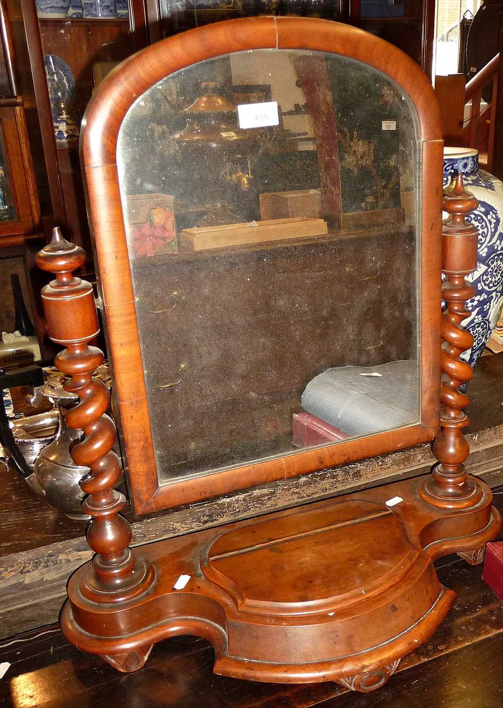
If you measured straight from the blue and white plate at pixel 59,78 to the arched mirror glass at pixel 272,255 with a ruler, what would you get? I get 1.15 m.
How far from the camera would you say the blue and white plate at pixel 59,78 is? Its depth is about 2.24 m.
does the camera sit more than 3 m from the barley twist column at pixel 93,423 No.
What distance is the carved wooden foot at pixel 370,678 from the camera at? About 1.25 m from the camera.
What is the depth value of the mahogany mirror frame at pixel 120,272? Estimated at 1.19 m.
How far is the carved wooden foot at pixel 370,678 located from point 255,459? The distance is about 0.31 m.
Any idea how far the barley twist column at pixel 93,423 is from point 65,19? 1.28 m
